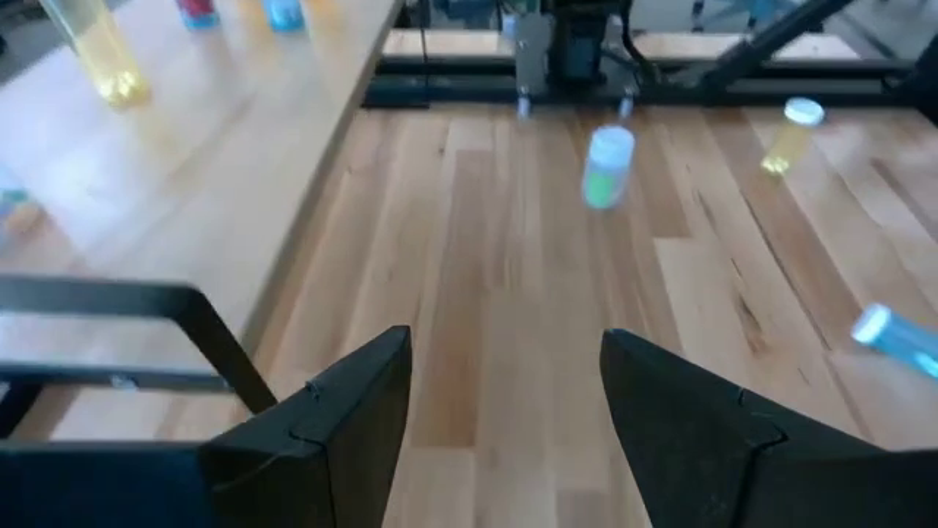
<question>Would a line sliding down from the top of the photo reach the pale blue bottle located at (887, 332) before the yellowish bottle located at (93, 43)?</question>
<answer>no</answer>
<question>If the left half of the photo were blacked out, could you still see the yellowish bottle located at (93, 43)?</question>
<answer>no</answer>
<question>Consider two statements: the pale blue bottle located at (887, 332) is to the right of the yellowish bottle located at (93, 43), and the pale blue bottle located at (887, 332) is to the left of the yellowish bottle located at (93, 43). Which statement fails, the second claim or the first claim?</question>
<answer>the second claim</answer>
